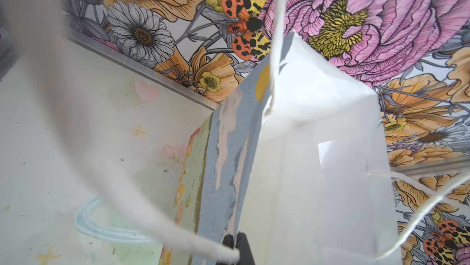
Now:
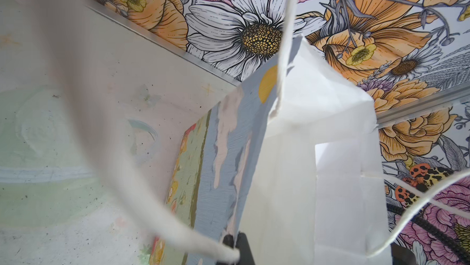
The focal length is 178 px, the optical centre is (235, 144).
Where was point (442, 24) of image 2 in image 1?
[467, 113]
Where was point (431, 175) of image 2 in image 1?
[459, 233]
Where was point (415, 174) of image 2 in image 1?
[443, 229]
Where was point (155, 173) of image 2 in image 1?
hidden
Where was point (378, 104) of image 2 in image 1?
[404, 159]
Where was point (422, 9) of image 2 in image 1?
[449, 104]
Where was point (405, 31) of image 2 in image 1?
[434, 115]
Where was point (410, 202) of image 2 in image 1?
[439, 257]
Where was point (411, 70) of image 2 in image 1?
[439, 139]
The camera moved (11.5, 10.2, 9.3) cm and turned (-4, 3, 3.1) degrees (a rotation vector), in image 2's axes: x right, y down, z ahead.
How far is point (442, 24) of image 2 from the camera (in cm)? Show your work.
Same point in image 1: (467, 113)
Lens distortion: small, but non-square pixels can throw off triangulation
Estimated depth ≈ 37.6 cm
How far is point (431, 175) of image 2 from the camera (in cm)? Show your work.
Same point in image 1: (459, 233)
Lens distortion: small, but non-square pixels can throw off triangulation
Estimated depth ≈ 54.9 cm
